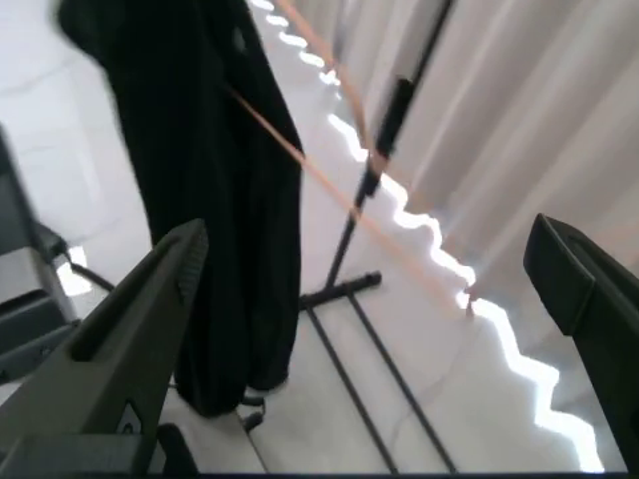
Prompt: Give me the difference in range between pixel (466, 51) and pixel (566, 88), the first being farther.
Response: The gap is 0.25 m.

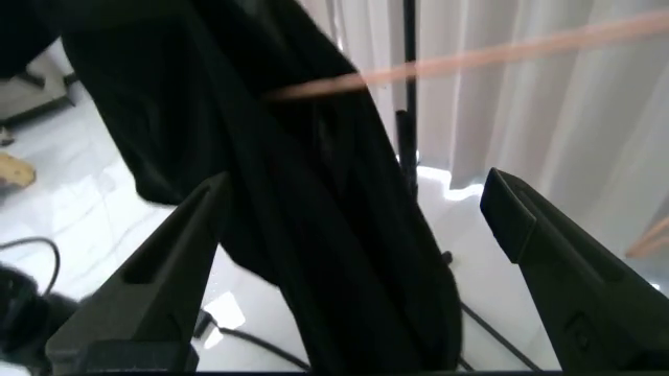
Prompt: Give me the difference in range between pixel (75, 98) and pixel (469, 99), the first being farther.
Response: The gap is 1.69 m.

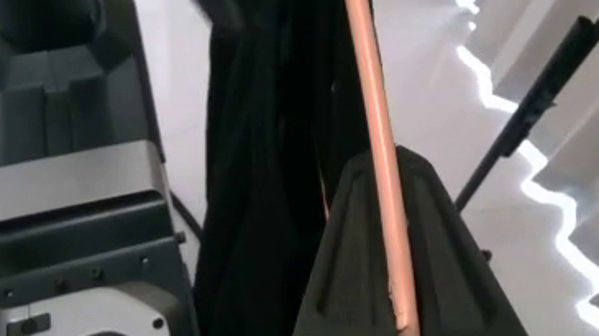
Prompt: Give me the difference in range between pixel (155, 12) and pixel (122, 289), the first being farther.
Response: The gap is 1.27 m.

